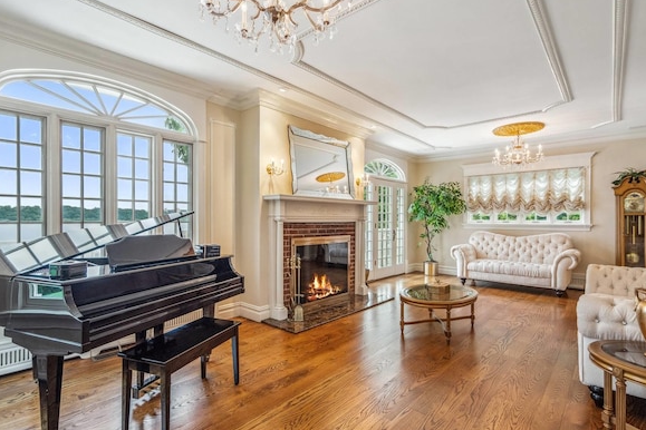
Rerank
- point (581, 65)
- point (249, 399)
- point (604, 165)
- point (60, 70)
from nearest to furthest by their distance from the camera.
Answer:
point (249, 399)
point (60, 70)
point (581, 65)
point (604, 165)

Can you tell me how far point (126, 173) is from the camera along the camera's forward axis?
3.39 metres

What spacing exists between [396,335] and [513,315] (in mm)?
1901

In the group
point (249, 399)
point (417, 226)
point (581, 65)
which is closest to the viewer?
point (249, 399)

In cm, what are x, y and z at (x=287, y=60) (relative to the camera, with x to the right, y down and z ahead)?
(-36, -153, 335)

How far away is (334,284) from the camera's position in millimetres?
5134

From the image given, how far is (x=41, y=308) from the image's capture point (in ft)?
5.48

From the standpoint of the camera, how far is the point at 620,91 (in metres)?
4.19

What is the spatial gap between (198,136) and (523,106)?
4317mm

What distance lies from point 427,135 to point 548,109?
6.08 ft

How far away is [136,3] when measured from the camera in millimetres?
2450

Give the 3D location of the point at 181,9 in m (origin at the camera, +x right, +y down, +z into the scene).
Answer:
(-1.07, -1.55, 2.52)

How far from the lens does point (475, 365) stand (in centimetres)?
294

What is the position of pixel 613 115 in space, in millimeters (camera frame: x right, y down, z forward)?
(4214, -1448, 5080)

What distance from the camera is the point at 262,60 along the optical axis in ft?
11.0

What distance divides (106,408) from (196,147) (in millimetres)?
2731

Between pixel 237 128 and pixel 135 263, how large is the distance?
103 inches

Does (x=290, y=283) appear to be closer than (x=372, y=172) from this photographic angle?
Yes

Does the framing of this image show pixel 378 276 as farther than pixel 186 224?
Yes

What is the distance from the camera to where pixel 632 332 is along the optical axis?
7.12 ft

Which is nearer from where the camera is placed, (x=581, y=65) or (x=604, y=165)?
(x=581, y=65)

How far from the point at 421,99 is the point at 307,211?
2.09 metres

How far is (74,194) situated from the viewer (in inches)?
119
